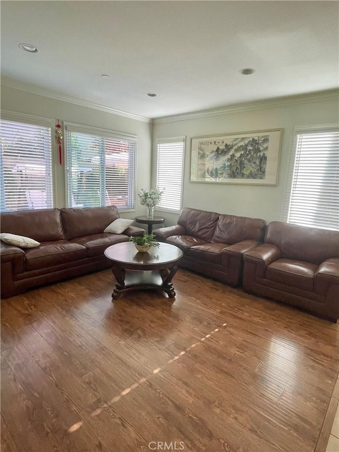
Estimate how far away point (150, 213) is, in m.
5.137
